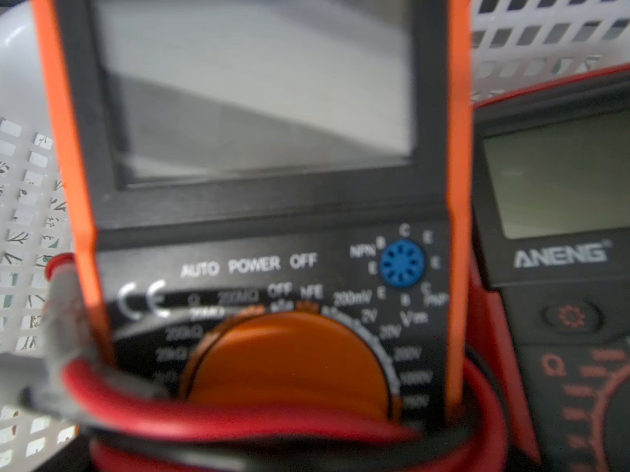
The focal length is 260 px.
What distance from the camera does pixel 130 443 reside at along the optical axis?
0.046 meters

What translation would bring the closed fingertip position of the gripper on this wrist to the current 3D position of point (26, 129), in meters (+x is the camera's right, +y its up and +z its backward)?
(-0.156, 0.105, -0.041)

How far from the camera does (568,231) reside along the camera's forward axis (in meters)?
0.081

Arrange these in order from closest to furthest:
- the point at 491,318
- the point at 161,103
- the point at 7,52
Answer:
1. the point at 161,103
2. the point at 491,318
3. the point at 7,52

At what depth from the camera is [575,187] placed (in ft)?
0.272

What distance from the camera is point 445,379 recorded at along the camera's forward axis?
6.6 centimetres

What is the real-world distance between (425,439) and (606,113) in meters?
0.101

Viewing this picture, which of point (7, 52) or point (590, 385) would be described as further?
point (7, 52)

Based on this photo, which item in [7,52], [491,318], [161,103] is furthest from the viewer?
[7,52]

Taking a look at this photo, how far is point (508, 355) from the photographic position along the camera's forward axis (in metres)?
0.077

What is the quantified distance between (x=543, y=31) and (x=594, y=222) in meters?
0.093

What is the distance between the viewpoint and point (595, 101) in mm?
86

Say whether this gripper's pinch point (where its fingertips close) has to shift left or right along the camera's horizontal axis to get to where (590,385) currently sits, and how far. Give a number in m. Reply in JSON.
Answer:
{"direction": "right", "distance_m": 0.073}

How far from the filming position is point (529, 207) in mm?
84

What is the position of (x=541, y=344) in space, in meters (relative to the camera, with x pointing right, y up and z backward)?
(0.059, -0.027, -0.075)

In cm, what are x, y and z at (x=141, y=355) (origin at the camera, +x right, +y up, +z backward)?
(-4.0, -2.6, -5.8)

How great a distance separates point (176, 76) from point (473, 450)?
0.096 metres

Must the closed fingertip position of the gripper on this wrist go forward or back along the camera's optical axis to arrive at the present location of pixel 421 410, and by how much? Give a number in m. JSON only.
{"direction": "back", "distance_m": 0.030}

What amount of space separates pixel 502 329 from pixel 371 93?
69 mm

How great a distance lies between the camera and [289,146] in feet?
0.185

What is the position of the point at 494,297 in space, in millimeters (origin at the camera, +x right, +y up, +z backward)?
(51, -17, -80)

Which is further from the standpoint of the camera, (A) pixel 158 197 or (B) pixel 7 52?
(B) pixel 7 52

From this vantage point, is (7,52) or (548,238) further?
(7,52)

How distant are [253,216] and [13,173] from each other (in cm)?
17.5

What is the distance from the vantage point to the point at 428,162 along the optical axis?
60 mm

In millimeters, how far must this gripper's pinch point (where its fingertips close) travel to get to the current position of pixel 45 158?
193
